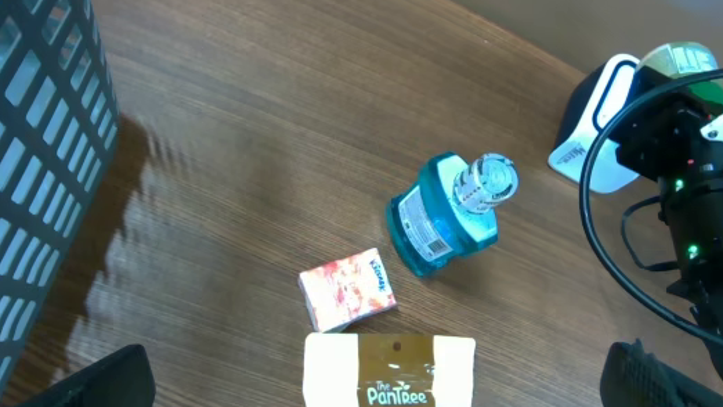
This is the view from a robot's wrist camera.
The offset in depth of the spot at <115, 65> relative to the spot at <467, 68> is -3.7 inches.
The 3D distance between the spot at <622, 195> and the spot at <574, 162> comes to 3.6 inches.
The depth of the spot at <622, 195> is 20.3 inches.
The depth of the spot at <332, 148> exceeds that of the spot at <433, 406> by 3.1 inches.
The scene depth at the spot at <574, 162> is 18.9 inches.
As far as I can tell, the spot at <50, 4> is 8.7 inches from the camera.
